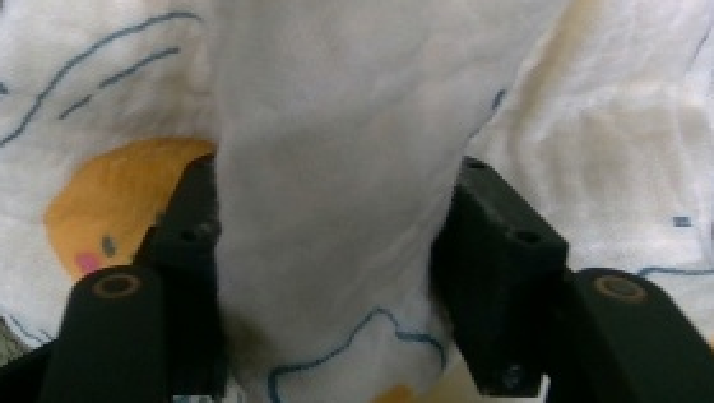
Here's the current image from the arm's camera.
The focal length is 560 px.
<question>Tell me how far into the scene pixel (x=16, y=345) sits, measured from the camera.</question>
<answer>The camera is 12.0 cm from pixel (x=16, y=345).</answer>
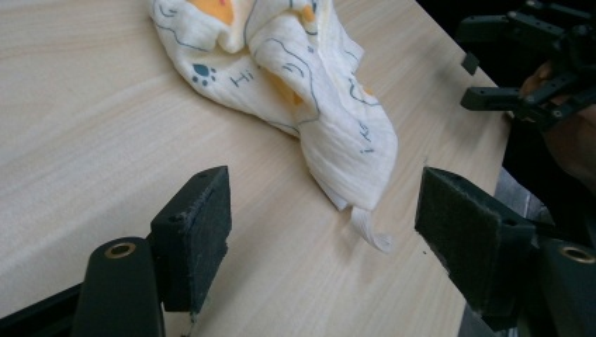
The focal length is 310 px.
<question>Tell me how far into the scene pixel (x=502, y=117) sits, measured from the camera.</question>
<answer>The camera is 36.4 cm from pixel (x=502, y=117).</answer>
